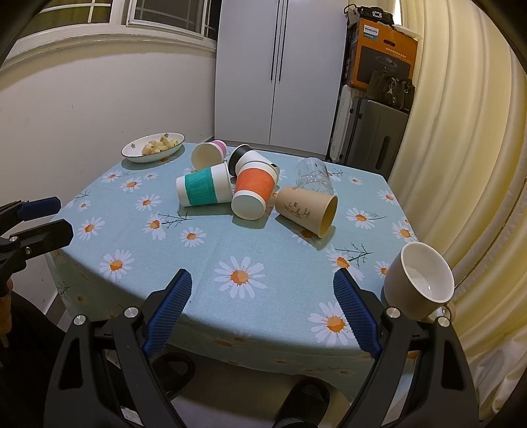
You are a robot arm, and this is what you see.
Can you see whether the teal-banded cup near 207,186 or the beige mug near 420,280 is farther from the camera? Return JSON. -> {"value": "teal-banded cup"}
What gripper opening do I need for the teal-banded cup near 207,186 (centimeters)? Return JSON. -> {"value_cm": 5.9}
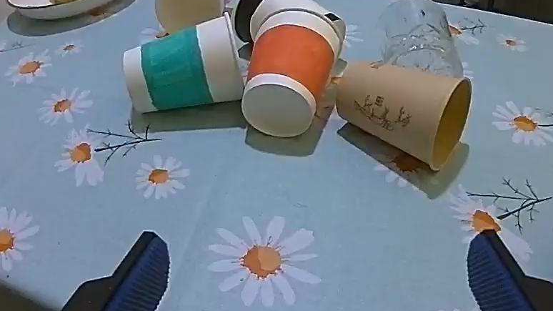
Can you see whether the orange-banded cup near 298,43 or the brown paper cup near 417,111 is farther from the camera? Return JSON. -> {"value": "orange-banded cup"}
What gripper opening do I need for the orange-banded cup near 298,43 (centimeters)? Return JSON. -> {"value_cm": 6.1}
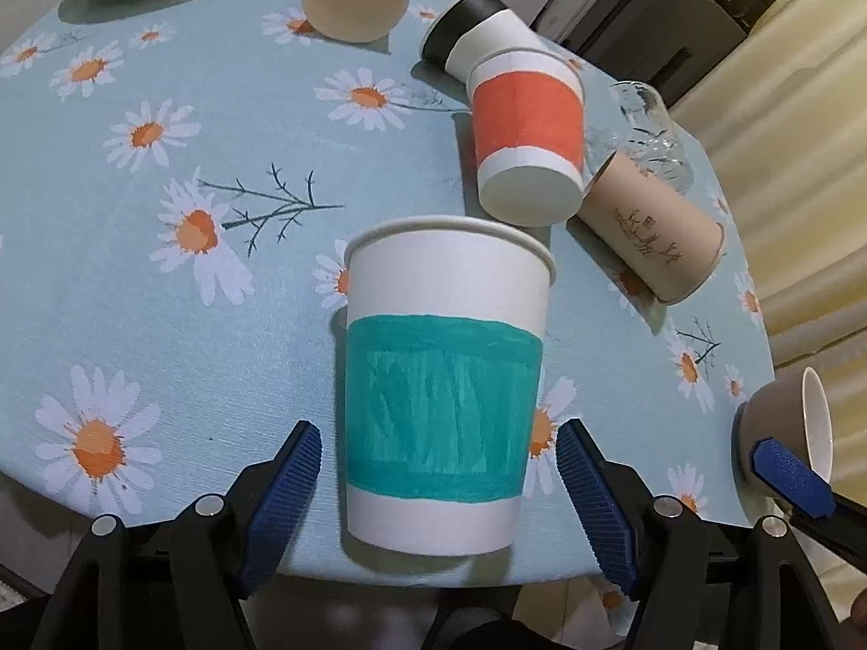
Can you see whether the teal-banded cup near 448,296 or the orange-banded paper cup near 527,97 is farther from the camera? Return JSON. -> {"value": "orange-banded paper cup"}
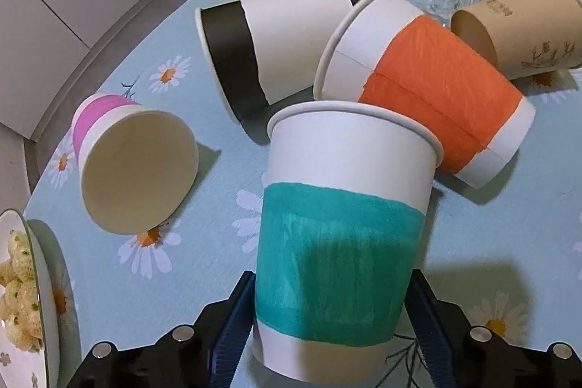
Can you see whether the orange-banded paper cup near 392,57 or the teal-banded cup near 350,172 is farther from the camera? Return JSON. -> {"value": "orange-banded paper cup"}
